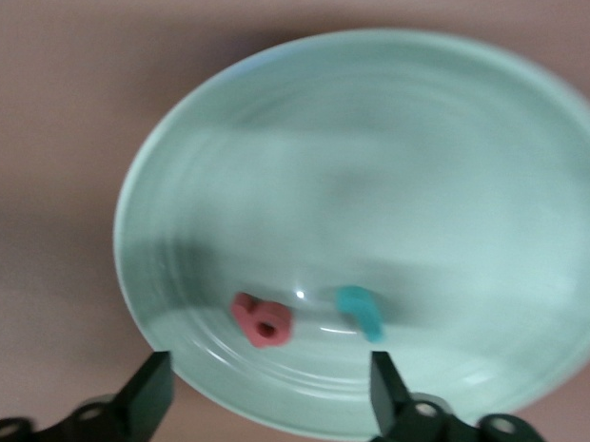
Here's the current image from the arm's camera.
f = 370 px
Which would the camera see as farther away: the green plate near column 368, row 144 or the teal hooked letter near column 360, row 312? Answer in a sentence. In this photo, of the green plate near column 368, row 144 and the teal hooked letter near column 360, row 312, the more distant one is the teal hooked letter.
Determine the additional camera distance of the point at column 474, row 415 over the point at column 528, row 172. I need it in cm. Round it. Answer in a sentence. From the viewpoint, the point at column 474, row 415 is farther than the point at column 528, row 172 by approximately 5 cm.
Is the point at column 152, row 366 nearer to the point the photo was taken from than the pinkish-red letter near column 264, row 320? yes
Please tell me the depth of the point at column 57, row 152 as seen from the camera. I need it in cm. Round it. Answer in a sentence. The point at column 57, row 152 has a depth from the camera of 15 cm.
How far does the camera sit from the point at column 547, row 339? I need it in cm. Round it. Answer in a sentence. The camera is separated from the point at column 547, row 339 by 16 cm.
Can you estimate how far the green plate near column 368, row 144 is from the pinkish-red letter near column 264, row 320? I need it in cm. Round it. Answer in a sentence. The Euclidean distance from the pinkish-red letter near column 264, row 320 to the green plate near column 368, row 144 measures 10 cm.
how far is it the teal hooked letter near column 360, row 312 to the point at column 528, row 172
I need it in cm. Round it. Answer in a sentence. The actual distance between the teal hooked letter near column 360, row 312 and the point at column 528, row 172 is close to 9 cm.
